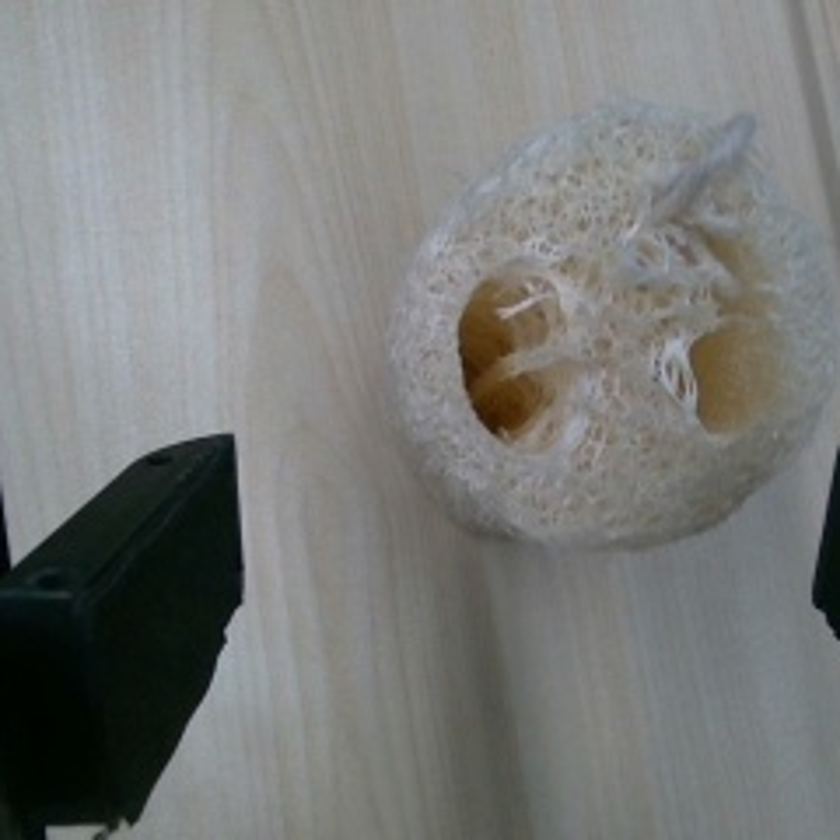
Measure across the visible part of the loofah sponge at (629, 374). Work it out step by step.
Actual span: about 6.1 cm
Edge pixels: (519, 153), (705, 525)
Apparent span = sqrt((705 - 519)^2 + (525 - 153)^2) = 416 px
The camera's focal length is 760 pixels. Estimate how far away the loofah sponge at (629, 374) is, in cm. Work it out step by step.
Distance from the camera = focal length * actual span / apparent span = 760 * 6.1 / 416 = 11.1 cm
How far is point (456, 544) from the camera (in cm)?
17.8
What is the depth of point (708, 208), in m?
0.11
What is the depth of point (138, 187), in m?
0.18
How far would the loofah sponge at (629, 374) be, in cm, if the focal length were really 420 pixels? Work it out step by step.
Distance from the camera = focal length * actual span / apparent span = 420 * 6.1 / 416 = 6.2 cm
